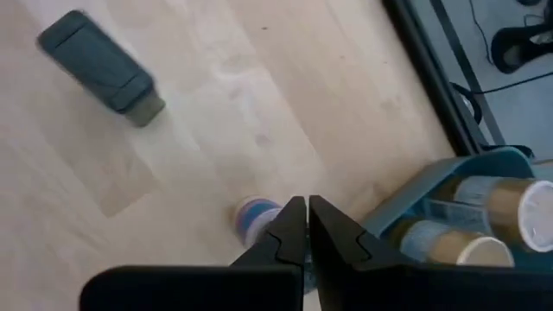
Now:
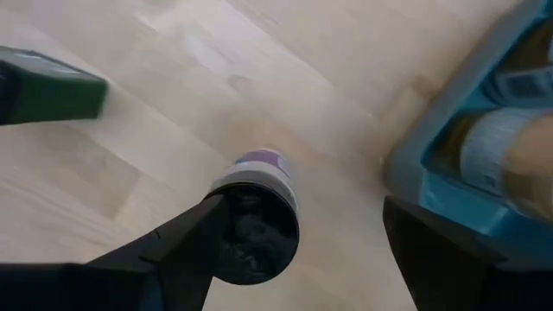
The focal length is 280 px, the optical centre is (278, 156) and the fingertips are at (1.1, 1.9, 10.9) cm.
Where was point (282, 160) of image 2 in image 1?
[276, 209]
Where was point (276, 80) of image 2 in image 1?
[289, 150]
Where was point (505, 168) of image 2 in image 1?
[430, 256]
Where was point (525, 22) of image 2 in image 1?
[445, 174]
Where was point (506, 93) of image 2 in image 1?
[427, 212]
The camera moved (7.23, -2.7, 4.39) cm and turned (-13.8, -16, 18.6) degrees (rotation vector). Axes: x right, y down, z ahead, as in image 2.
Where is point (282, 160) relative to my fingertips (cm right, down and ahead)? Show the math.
Same point in image 1: (276, 209)
Lens distortion: small
Without the rotation = (276, 209) rotated by (13.8, 16, -18.6) degrees = (361, 127)
Disparity in x = 361 - 282 = 79 px
Pixels from centre = 361 - 278 = 83 px
Depth = (focal length * move right - pixels from centre * move ahead) / disparity = (280 * 7.23 - 83 * 4.39) / 79 = (2024.4 - 364.37) / 79 = 1660.03 / 79 = 21.0 cm
Right of the camera = (x - centre x) * depth / focal length = (282 - 278) * 21.0 / 280 = 0.3 cm
Down from the camera = (y - centre y) * depth / focal length = (160 - 156) * 21.0 / 280 = 0.3 cm
Offset = (right, down, depth) - fingertips = (0.3, 0.3, 21.0) - (1.1, 1.9, 10.9) = (-0.8, -1.6, 10.1) cm
If I closed now, would that point be between the fingertips? no
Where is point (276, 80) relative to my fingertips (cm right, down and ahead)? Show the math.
Same point in image 1: (289, 150)
Lens distortion: small
Without the rotation = (289, 150) rotated by (13.8, 16, -18.6) degrees = (357, 62)
Disparity in x = 357 - 276 = 81 px
Pixels from centre = 357 - 278 = 79 px
Depth = (focal length * move right - pixels from centre * move ahead) / disparity = (280 * 7.23 - 79 * 4.39) / 81 = (2024.4 - 346.81) / 81 = 1677.59 / 81 = 20.7 cm
Right of the camera = (x - centre x) * depth / focal length = (276 - 278) * 20.7 / 280 = -0.1 cm
Down from the camera = (y - centre y) * depth / focal length = (80 - 156) * 20.7 / 280 = -5.6 cm
Offset = (right, down, depth) - fingertips = (-0.1, -5.6, 20.7) - (1.1, 1.9, 10.9) = (-1.2, -7.5, 9.8) cm
If I closed now, would that point be between the fingertips? no
